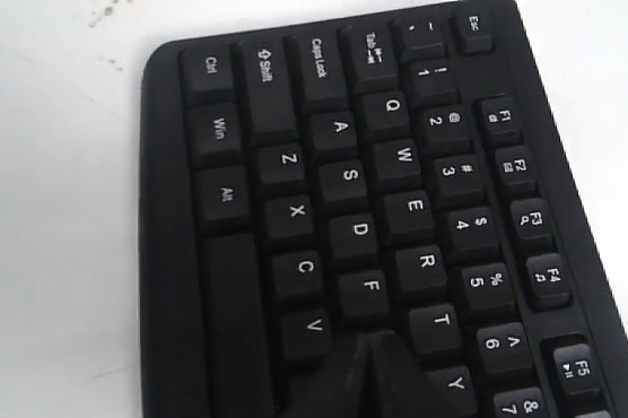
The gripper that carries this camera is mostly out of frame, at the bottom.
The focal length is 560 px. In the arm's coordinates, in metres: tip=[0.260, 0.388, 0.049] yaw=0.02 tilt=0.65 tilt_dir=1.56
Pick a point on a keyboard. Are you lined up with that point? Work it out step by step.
Keyboard: at (352, 174)
Where the gripper would land if lowered straight down: (358, 407)
Error right in the picture ≈ -0.004 m
Error up in the picture ≈ 0.074 m
Picture right, in the arm's axes = (cos(yaw), sin(yaw)) = (cos(0.02), sin(0.02)) = (1.000, 0.020)
Picture up, in the arm's axes = (-sin(yaw), cos(yaw)) = (-0.020, 1.000)
Move = error right × picture right + error up × picture up = -0.004 × (1.000, 0.020) + 0.074 × (-0.020, 1.000) = (-0.005, 0.074) m
Target = tip + move = (0.260, 0.388) + (-0.005, 0.074) = (0.255, 0.462) m
Length of the move = √((-0.005)² + 0.074²) = 0.074 m
Lined up (within 0.02 m)? 0.074 ≥ 0.02, so no
